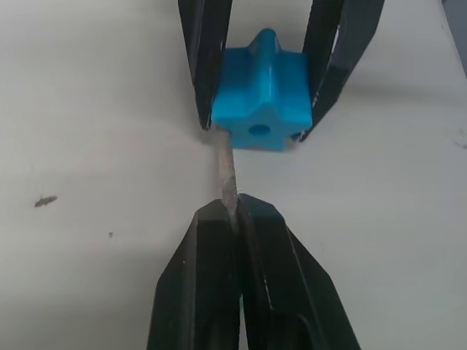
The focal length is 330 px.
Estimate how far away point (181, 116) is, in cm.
12.3
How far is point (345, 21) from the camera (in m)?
0.09
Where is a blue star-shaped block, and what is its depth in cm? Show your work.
Position in the image: (260, 91)
Endpoints: (261, 31), (261, 148)
Size in pixels = 148 - 31 = 117 px
Actual size ~ 3.7 cm
Depth = focal length * actual size / size in pixels = 330 * 3.7 / 117 = 10.4 cm
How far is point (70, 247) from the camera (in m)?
0.10
